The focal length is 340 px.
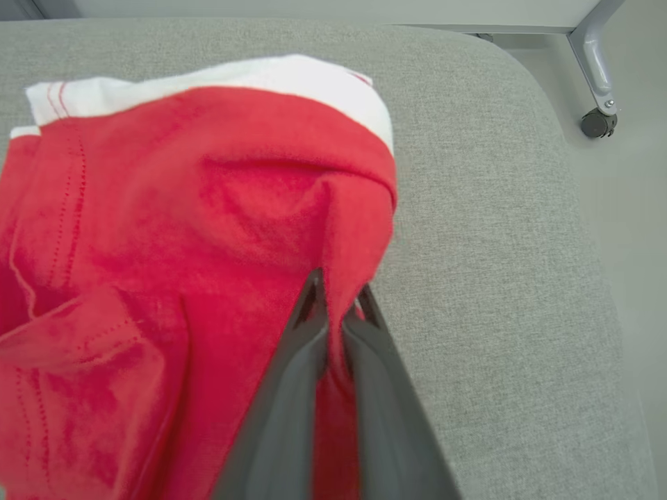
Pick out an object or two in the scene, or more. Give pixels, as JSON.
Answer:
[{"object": "caster", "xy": [597, 122]}]

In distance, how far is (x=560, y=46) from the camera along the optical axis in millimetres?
726

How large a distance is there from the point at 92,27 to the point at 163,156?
0.110m

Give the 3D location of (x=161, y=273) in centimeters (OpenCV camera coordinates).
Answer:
(-6.9, 1.0, 13.5)

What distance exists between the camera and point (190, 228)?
0.436 feet

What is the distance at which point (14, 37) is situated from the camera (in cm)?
16.3

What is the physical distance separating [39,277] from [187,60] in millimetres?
129

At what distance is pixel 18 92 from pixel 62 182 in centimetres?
7.0

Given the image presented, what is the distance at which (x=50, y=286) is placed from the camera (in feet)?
0.411

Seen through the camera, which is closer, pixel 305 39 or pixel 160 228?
pixel 160 228

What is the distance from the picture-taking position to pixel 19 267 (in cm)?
12.5

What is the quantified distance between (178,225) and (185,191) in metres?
0.014

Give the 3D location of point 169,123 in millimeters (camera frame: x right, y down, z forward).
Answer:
(-69, -53, 141)

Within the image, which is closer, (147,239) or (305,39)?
(147,239)

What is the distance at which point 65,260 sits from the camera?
0.128m

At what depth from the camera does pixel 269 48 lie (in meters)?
0.190

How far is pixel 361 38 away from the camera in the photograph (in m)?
0.201
